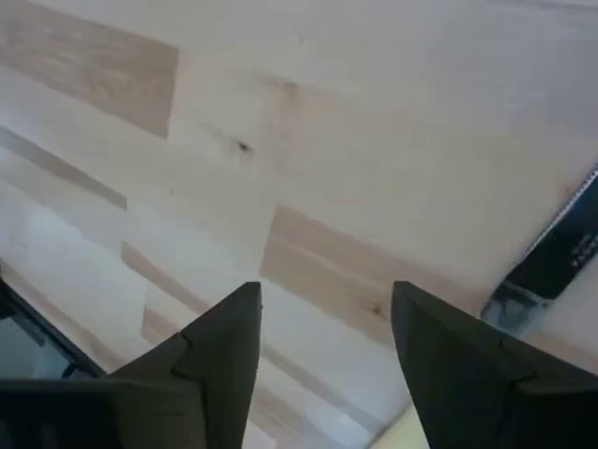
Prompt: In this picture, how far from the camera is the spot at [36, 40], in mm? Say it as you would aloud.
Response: Two hundred fifty-two millimetres

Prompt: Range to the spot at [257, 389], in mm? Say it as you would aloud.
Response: Two hundred seventeen millimetres

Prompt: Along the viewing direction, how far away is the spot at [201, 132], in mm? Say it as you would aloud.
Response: Two hundred millimetres

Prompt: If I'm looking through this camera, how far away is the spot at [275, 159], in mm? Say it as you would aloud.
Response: One hundred eighty-one millimetres

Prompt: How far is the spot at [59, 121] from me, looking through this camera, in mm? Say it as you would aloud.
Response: Two hundred fifty-eight millimetres

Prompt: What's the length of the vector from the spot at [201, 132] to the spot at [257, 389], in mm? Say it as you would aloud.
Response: One hundred thirty-seven millimetres

